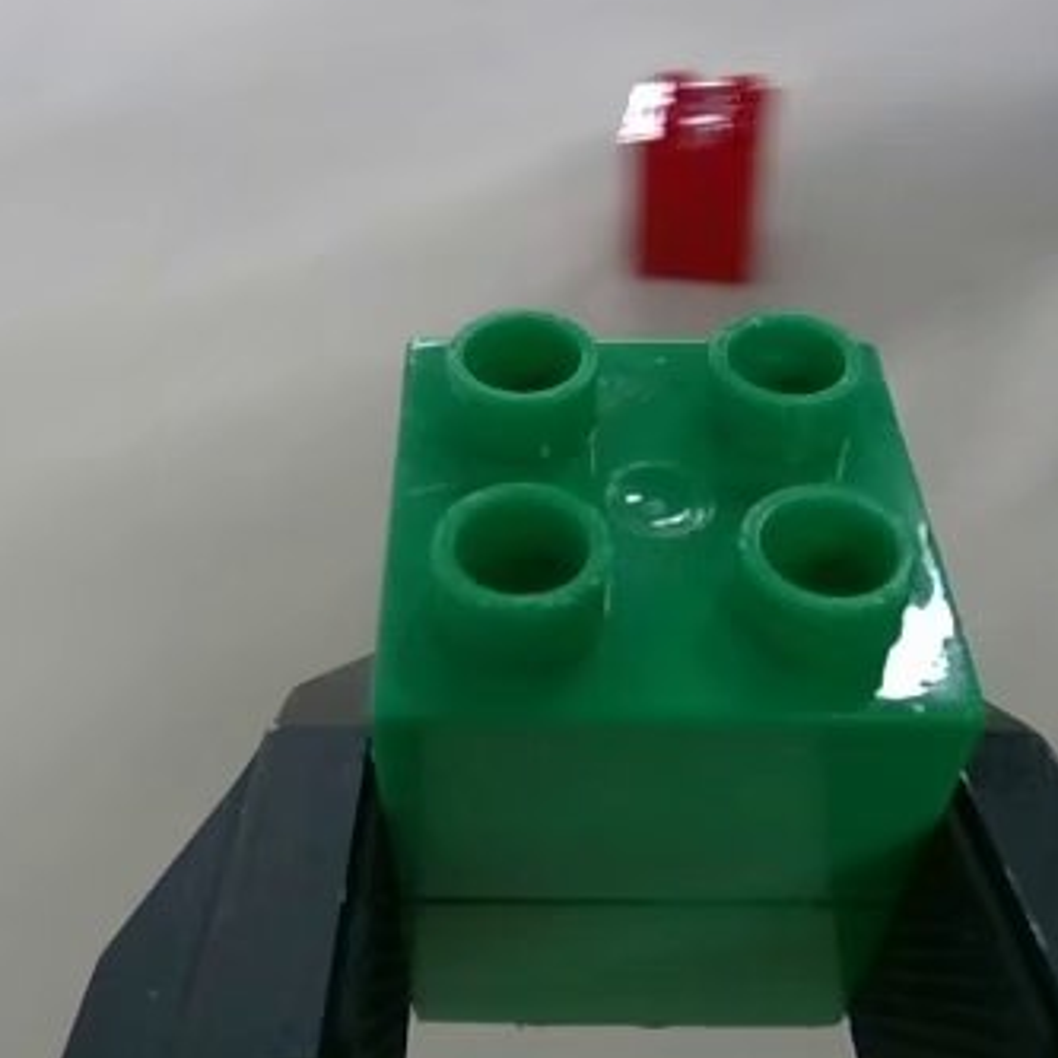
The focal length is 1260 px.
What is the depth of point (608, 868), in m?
0.08
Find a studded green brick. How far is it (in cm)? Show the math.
Location: (662, 605)
Endpoints: (382, 608), (951, 608)
Size in the image = 951 - 382 = 569 px
Real size ≈ 3.3 cm
Distance from the camera = focal length · real size / size in the image = 1260 · 3.3 / 569 = 7.3 cm
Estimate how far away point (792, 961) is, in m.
0.08
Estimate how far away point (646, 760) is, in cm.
7.0
